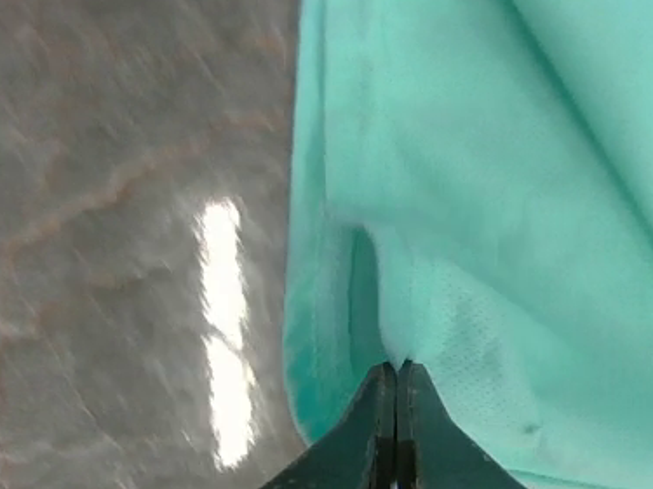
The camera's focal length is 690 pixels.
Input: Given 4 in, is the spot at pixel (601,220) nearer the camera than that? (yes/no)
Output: no
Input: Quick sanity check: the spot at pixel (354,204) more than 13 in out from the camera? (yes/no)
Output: no
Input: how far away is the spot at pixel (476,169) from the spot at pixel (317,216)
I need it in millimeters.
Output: 44
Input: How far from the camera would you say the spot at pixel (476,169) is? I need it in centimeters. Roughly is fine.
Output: 18
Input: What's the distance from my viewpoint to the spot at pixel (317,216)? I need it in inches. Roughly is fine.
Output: 7
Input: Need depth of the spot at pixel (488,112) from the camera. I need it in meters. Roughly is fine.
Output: 0.18
